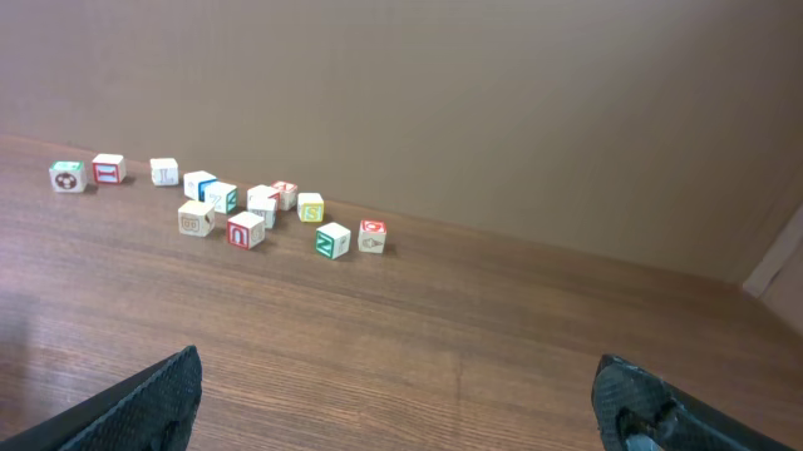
Imagine looking back at the camera from the far side of the scene. Would the baseball cube seen at 68,171 be on your right or left compared to the pale cube seen at 246,233?
A) left
B) right
B
An arrow in the image starts at the pale cube seen at 246,233 and ends at the baseball cube seen at 68,171. Ignoring vertical movement, which way does it point, right or left?
A) right
B) left
B
